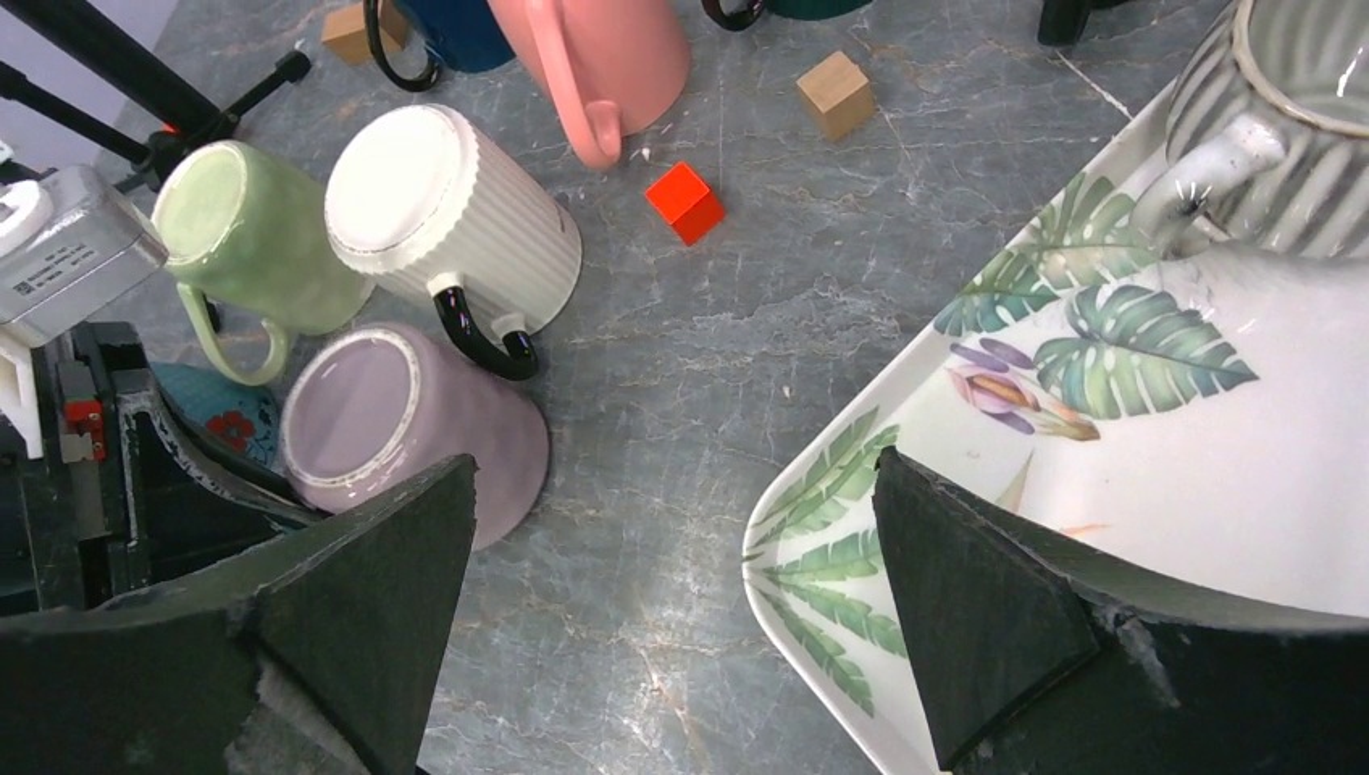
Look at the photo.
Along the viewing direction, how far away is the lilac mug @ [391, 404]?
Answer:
~28.5 cm
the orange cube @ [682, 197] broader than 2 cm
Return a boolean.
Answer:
true
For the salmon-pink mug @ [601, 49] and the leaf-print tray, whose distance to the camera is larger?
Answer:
the salmon-pink mug
